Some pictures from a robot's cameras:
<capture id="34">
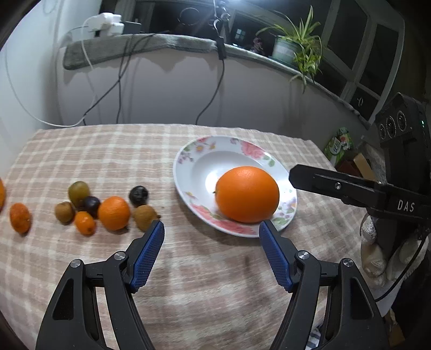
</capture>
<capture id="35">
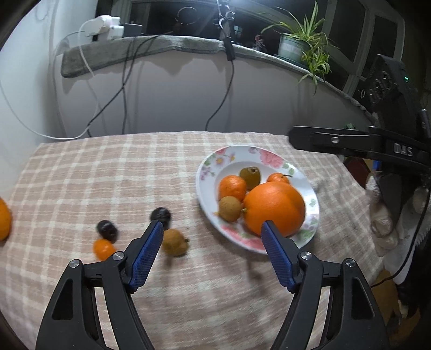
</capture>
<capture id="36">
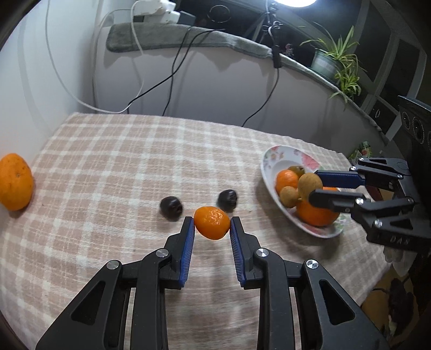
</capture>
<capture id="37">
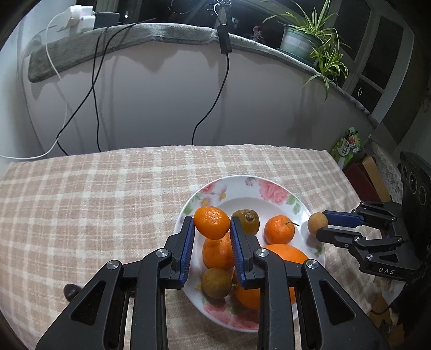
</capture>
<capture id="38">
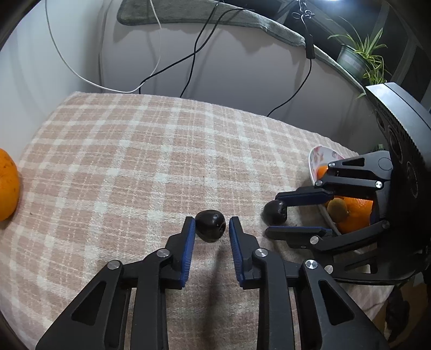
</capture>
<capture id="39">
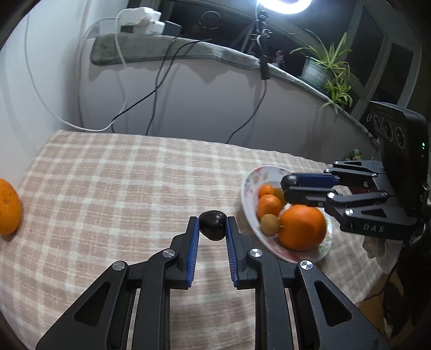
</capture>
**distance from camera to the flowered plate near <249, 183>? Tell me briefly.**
About 24.1 cm from the camera.

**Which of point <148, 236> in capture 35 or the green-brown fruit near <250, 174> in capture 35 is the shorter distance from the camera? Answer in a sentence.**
Point <148, 236> in capture 35 is nearer.

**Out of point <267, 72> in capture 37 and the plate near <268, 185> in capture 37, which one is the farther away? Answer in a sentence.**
That's point <267, 72> in capture 37.

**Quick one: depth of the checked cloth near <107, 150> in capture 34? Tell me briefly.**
Looks like 23.4 cm.

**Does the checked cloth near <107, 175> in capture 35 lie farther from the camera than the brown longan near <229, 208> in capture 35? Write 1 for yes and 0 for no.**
1

